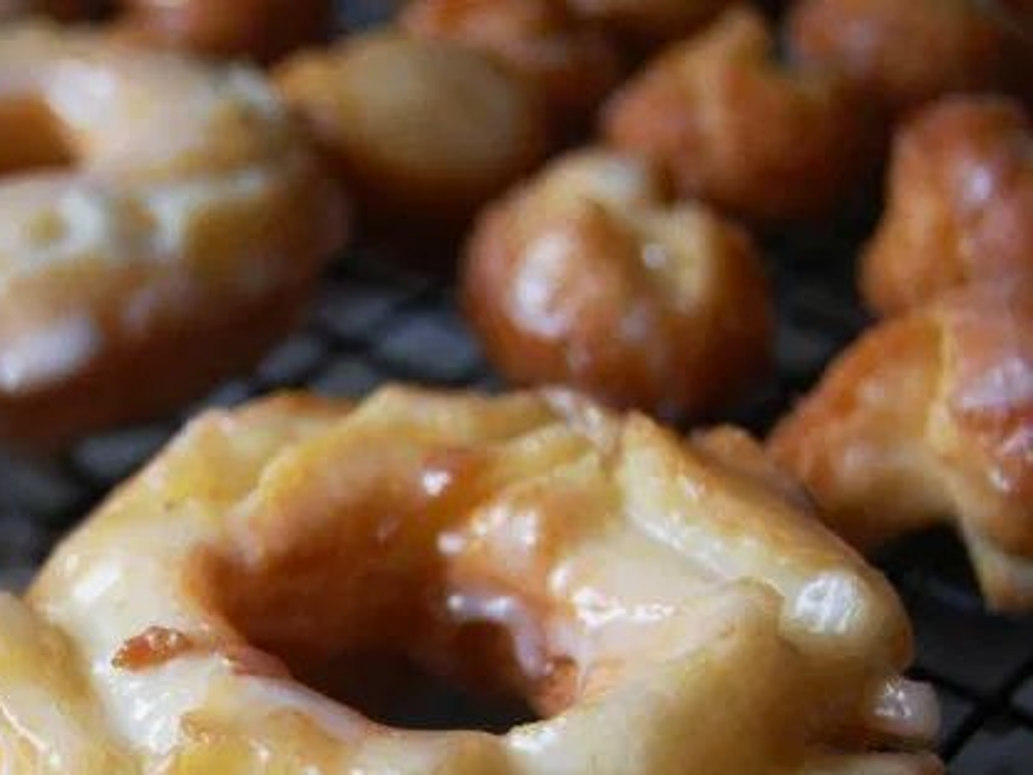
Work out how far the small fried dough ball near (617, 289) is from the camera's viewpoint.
36 cm, roughly.
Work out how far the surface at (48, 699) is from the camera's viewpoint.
29 cm, roughly.
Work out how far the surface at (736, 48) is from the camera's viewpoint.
39 cm, roughly.
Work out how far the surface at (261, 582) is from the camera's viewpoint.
31 cm, roughly.
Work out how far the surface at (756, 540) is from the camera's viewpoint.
30 cm, roughly.
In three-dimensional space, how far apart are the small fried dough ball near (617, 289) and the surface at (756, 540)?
They're about 7 cm apart.
